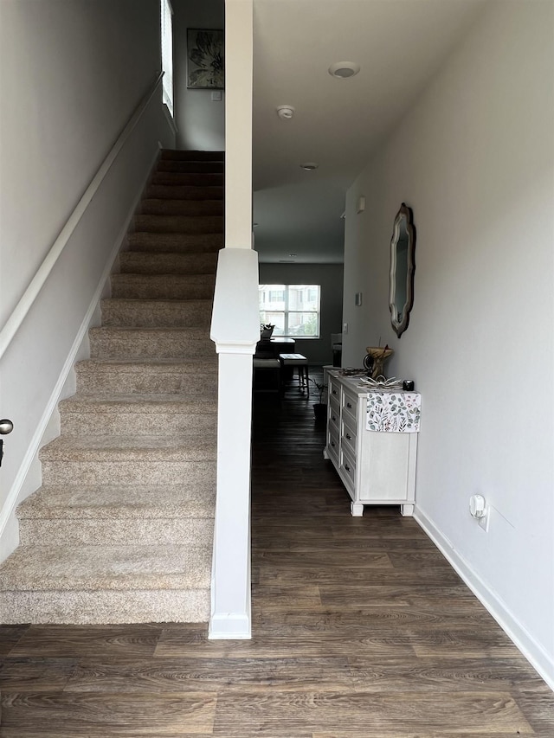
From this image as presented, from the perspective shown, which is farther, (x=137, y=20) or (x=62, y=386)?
(x=137, y=20)

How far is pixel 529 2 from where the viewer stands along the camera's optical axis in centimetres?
168

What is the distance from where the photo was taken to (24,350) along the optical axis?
202cm

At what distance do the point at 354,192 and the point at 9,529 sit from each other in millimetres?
4112

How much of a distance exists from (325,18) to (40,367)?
2.13m

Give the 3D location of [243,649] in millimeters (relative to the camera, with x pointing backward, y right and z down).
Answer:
(-1647, -122, 1024)

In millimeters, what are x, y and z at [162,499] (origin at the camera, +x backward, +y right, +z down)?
(-2090, -531, 606)

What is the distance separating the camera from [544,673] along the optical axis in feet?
5.02

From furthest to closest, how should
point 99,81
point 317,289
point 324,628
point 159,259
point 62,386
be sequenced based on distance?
point 317,289 > point 159,259 > point 99,81 > point 62,386 > point 324,628

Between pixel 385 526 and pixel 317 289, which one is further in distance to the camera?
pixel 317 289

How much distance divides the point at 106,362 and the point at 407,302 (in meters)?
1.93

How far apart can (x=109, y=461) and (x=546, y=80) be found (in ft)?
7.81

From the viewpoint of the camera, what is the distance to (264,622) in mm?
1789

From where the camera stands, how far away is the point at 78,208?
2.44m

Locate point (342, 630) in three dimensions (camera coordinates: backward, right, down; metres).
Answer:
(-1.75, 0.25, 1.01)

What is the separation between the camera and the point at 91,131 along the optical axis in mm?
2861

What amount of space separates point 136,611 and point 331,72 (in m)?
2.86

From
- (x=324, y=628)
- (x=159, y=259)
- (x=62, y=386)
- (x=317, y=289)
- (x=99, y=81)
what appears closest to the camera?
(x=324, y=628)

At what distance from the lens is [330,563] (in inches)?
87.9

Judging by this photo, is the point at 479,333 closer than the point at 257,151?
Yes

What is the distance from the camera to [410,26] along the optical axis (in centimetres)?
212

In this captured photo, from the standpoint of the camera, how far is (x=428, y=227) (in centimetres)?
265

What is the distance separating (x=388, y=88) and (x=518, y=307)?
5.77 feet
